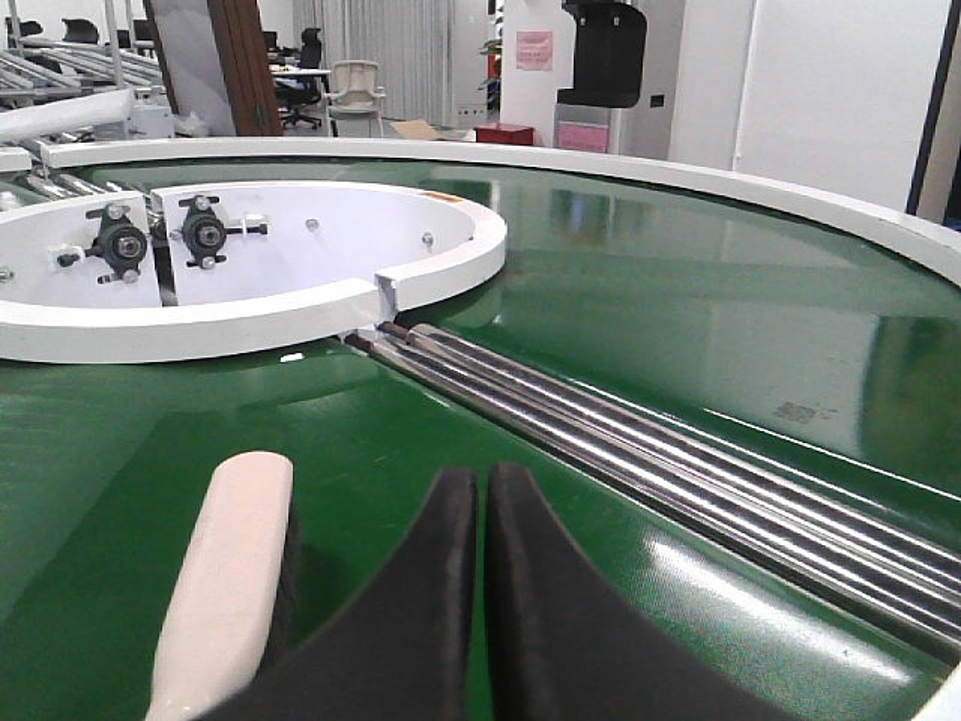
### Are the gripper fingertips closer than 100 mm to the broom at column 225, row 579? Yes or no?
No

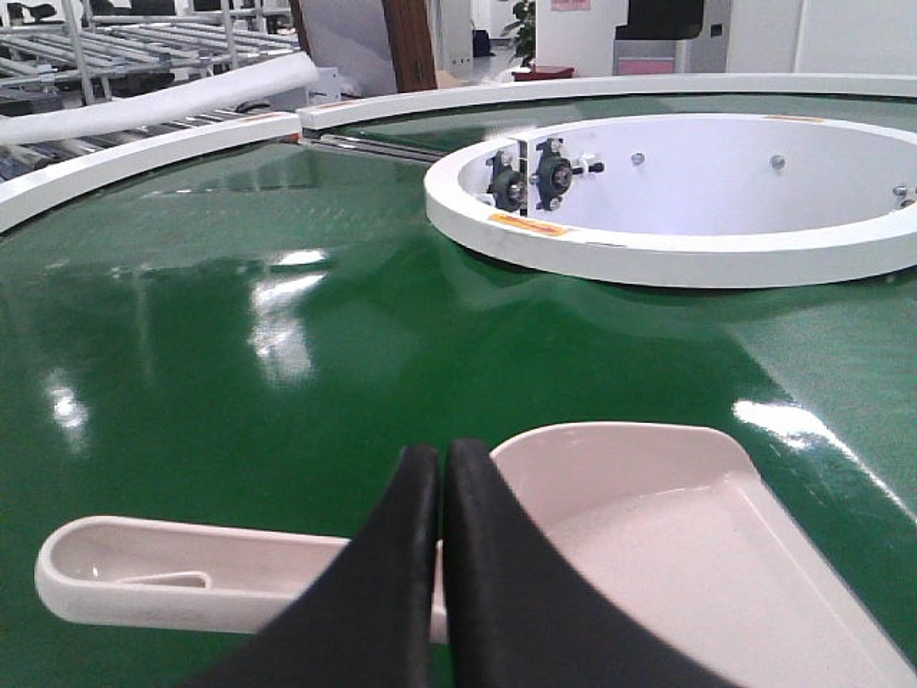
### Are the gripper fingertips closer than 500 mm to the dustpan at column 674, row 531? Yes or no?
Yes

